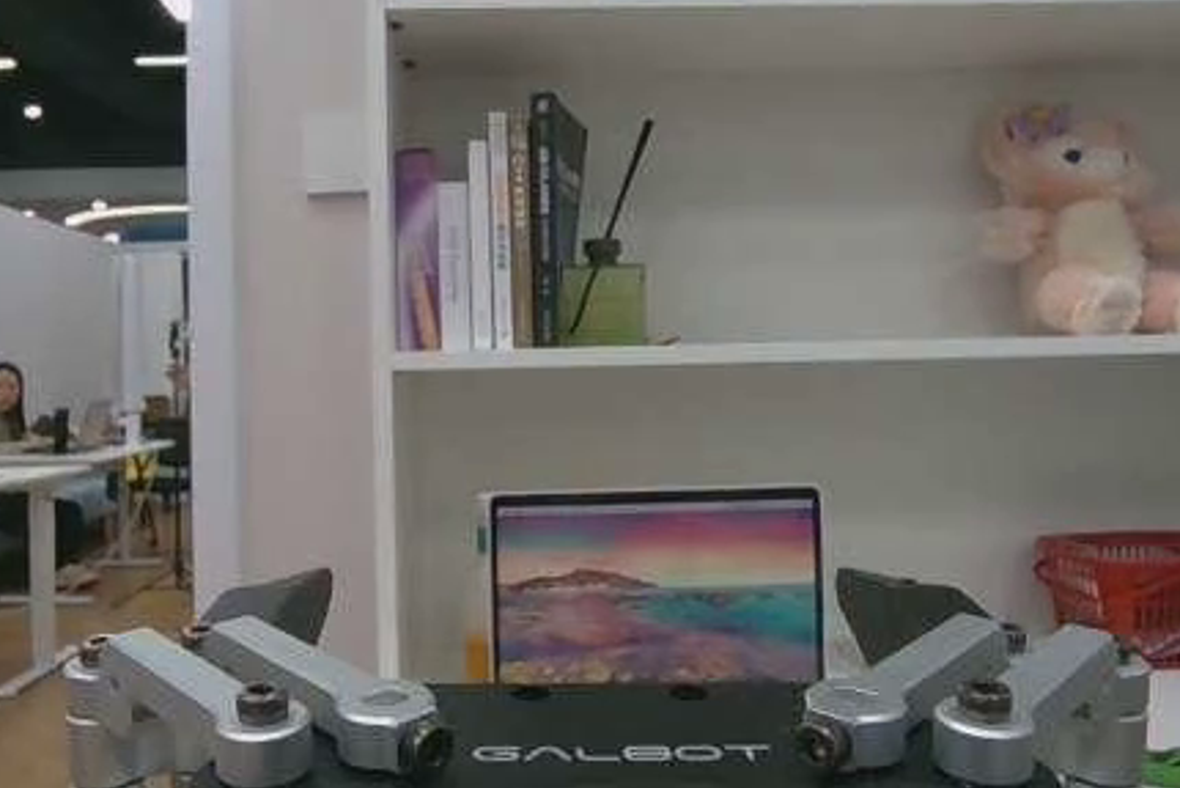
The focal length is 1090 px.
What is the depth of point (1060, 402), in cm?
127.3
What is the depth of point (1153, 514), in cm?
127.2
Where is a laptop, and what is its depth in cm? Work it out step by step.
Location: (616, 586)
Edge pixels: (492, 584), (819, 584)
Size in pixels = 819 - 492 = 327 px
Real size ~ 29.3 cm
Depth = focal length * real size / size in pixels = 1090 * 29.3 / 327 = 97.7 cm
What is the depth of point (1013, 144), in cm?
121.7
